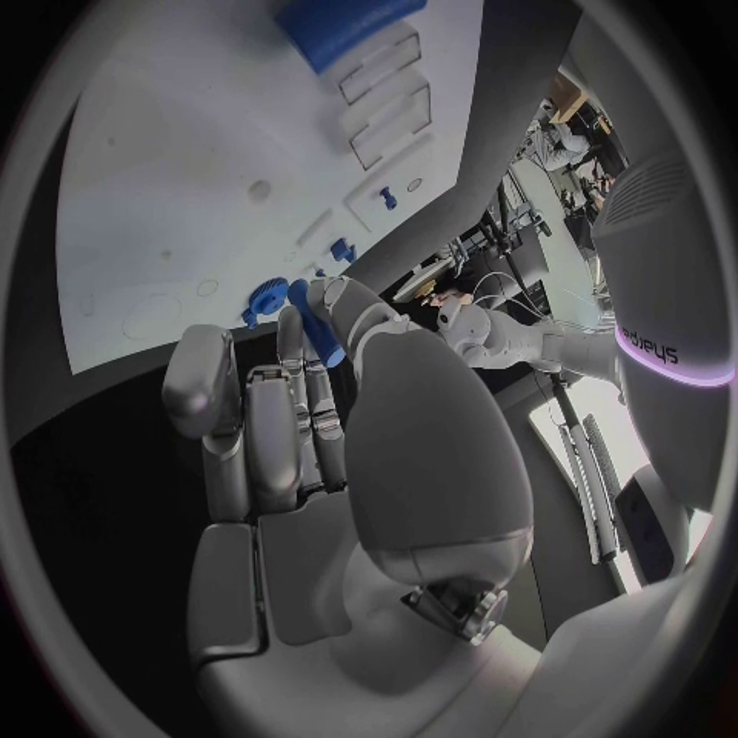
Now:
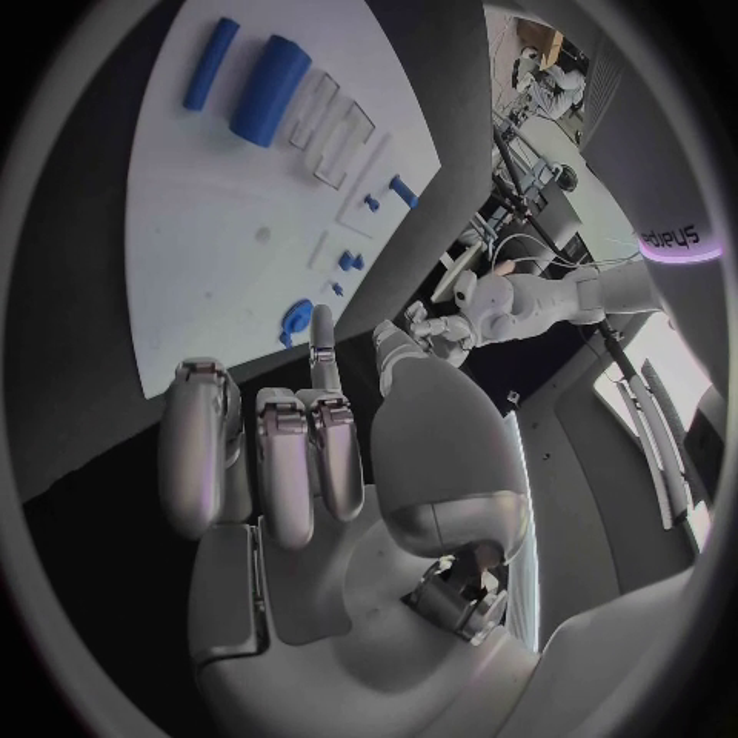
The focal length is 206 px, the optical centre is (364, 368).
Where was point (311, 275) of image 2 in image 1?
[297, 254]
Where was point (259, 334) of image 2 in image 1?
[219, 308]
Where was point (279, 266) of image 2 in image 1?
[265, 236]
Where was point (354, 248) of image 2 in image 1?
[351, 237]
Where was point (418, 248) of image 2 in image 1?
[403, 252]
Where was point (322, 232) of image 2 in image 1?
[325, 211]
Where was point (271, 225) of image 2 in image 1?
[274, 182]
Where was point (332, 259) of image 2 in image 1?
[326, 242]
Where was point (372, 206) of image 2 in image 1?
[389, 203]
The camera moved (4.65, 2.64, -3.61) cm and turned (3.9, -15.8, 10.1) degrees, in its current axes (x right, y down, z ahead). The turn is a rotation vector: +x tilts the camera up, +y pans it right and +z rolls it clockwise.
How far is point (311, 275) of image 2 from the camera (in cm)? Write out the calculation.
In image 1: (297, 254)
Lens distortion: too large to triangulate
Depth ≈ 29.0 cm
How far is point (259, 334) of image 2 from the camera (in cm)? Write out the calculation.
In image 1: (219, 308)
Lens distortion: too large to triangulate
Depth ≈ 29.5 cm
